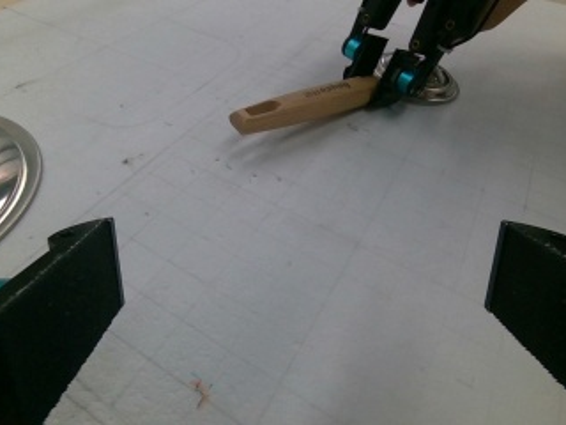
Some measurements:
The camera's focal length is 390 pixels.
The handle located at <329, 100> is approximately 0.02 m in width.
